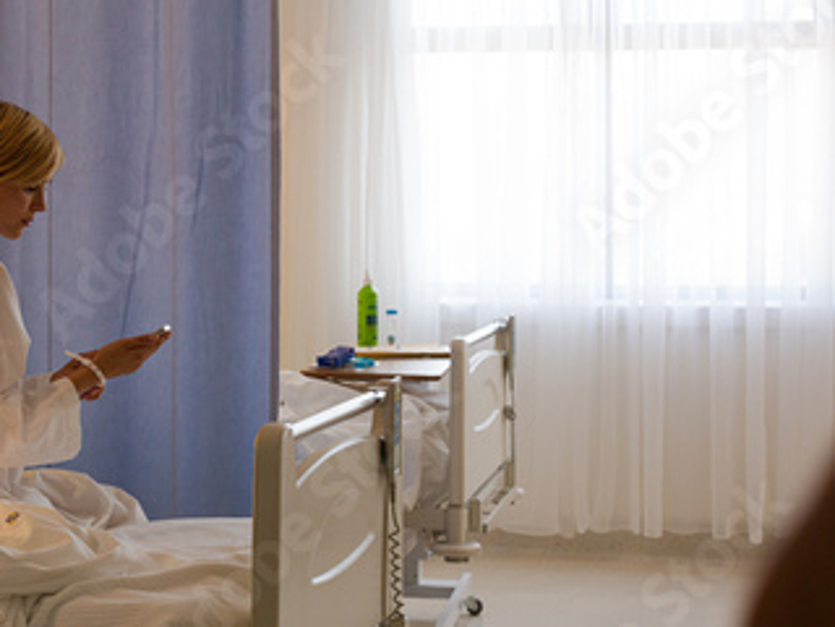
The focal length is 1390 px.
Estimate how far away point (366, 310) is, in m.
4.066
